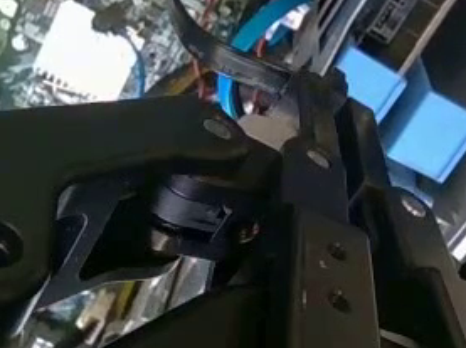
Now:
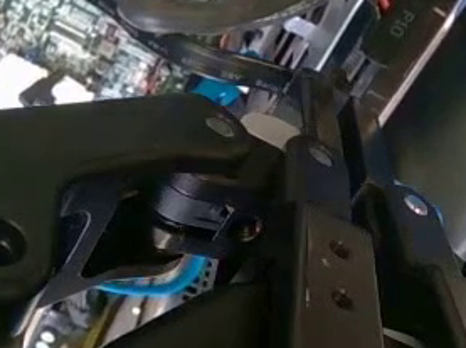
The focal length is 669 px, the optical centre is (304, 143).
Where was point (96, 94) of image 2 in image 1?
[145, 41]
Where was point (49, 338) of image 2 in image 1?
hidden
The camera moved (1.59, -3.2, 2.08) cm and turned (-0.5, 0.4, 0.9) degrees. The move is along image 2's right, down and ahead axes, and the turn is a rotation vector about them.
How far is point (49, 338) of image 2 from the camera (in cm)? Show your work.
Same point in image 1: hidden, so can't triangulate
Depth by eye ≈ 38.6 cm
